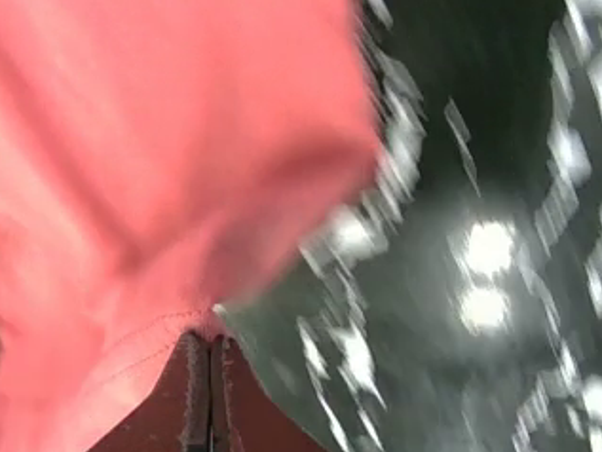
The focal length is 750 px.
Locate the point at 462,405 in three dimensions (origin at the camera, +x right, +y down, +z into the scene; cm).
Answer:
(4.5, 5.1, 21.5)

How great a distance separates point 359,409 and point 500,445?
0.041 m

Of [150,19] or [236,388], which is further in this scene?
[150,19]

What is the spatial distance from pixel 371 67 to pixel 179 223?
6.6 centimetres

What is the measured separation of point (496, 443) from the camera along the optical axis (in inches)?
8.56

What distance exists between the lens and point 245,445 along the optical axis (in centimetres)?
9.0

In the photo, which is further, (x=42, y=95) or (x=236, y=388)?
(x=42, y=95)

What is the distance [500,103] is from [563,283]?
50 mm

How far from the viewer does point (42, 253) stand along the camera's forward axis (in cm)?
21.9

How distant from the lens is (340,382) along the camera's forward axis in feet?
0.725

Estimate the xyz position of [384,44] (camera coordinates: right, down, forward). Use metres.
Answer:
(0.020, -0.044, 0.185)

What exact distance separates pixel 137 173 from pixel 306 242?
0.166 ft

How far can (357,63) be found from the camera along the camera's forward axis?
18.7 cm

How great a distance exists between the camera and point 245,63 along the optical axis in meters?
0.190

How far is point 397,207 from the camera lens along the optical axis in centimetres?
19.9

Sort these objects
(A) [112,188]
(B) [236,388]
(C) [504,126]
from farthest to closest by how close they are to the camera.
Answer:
(A) [112,188] → (C) [504,126] → (B) [236,388]

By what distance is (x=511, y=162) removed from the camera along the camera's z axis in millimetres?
189

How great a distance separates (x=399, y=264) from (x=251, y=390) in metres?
0.098

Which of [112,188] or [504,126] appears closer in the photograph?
[504,126]

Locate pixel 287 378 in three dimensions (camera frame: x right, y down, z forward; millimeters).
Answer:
(-4, 46, 224)

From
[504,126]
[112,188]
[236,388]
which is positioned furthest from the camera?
[112,188]

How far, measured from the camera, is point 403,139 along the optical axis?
0.630 ft

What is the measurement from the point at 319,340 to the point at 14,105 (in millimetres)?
110
